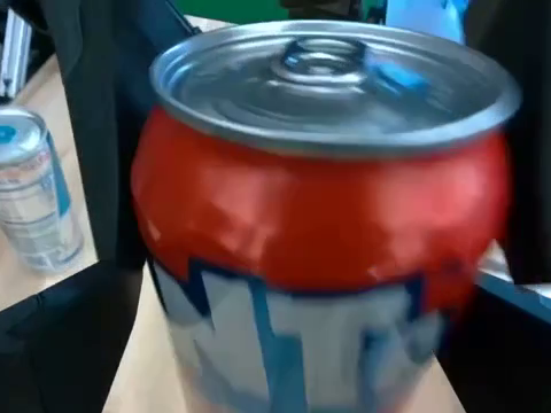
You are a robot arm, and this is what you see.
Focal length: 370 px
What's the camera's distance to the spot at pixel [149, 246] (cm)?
6.2 centimetres

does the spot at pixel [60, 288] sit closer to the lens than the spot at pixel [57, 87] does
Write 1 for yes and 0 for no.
1

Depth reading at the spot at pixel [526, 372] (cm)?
7.0 centimetres

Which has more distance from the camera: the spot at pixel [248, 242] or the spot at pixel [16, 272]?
the spot at pixel [16, 272]

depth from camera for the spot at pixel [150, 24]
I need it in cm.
8.0 centimetres

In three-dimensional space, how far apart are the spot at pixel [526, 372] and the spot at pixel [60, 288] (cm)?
9.1 centimetres

